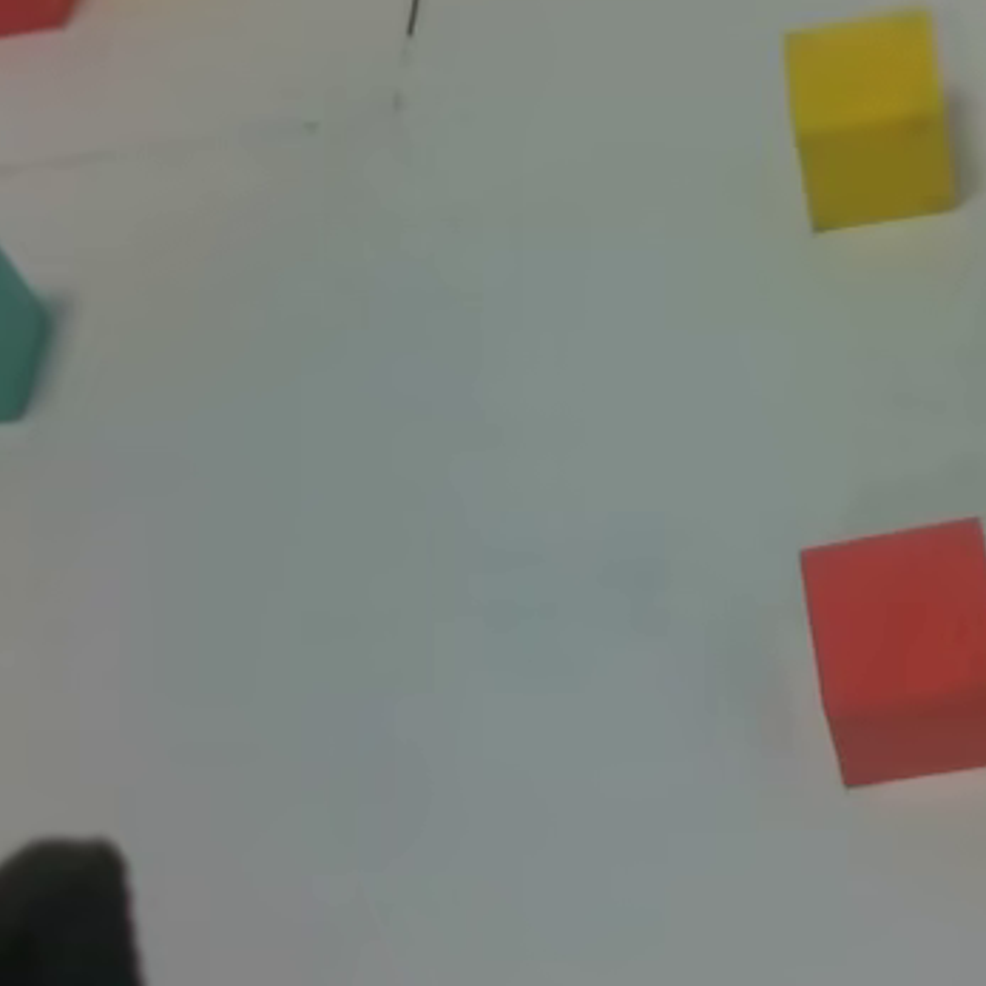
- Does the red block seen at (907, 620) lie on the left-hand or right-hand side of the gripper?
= right
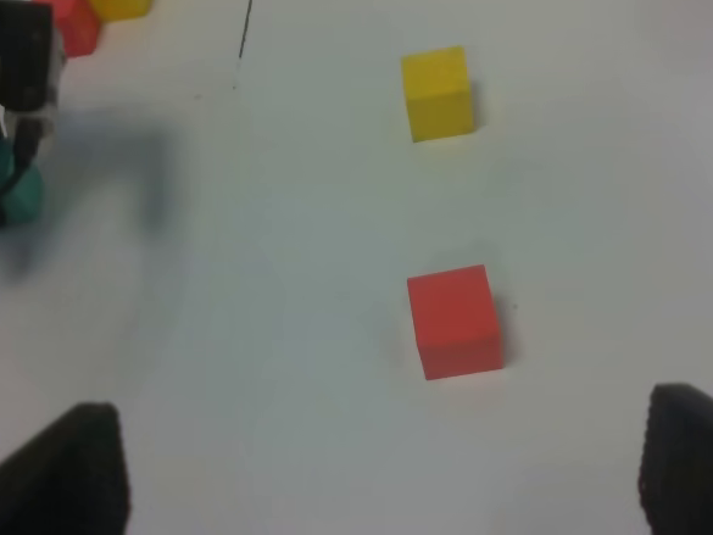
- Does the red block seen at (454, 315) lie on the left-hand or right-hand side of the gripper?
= right
